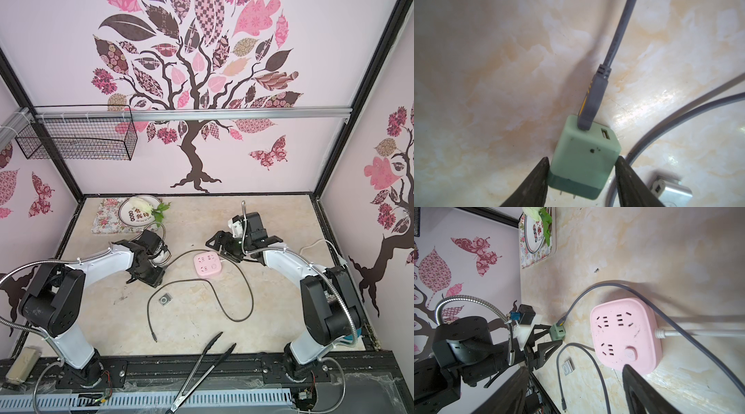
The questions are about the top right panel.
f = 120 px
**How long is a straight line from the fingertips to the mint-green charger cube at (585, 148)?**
about 3.3 cm

